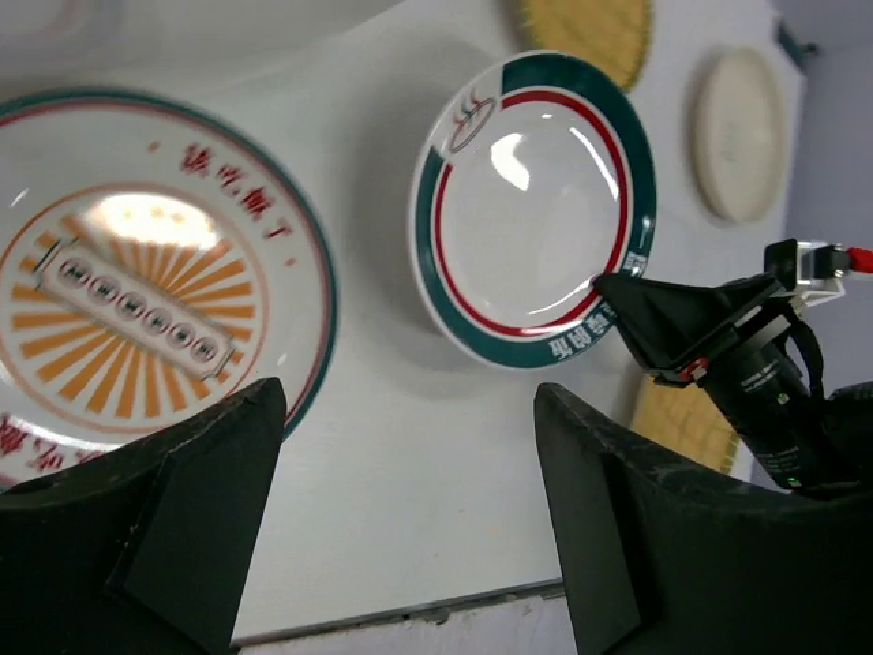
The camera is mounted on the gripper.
gripper lateral delta to the round yellow woven plate at (604, 33): Right by 6.2 inches
fingertip distance (the cream plate at (532, 201)): 9.8 inches
tool tip to the round yellow woven plate at (604, 33) along axis: 16.2 inches
